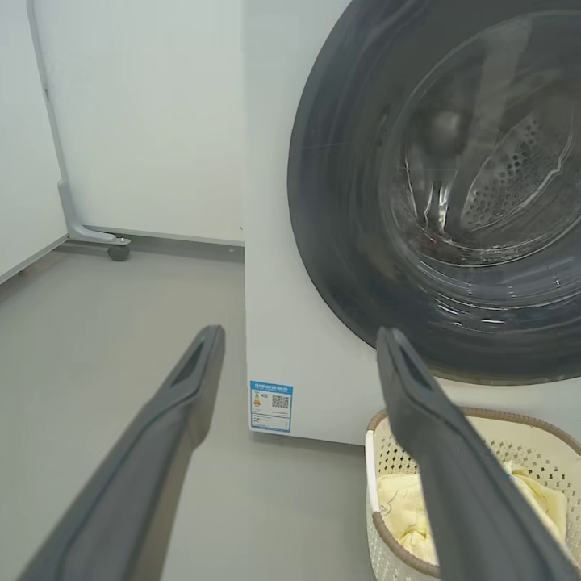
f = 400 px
Before I do anything, I need to know how wide the blue-edged label sticker is. Answer in mm. Answer in JSON.
Answer:
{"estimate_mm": 64}
Which object lies further away from the lens, the cream basket or the washing machine? Answer in JSON.
Answer:
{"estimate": "cream basket"}
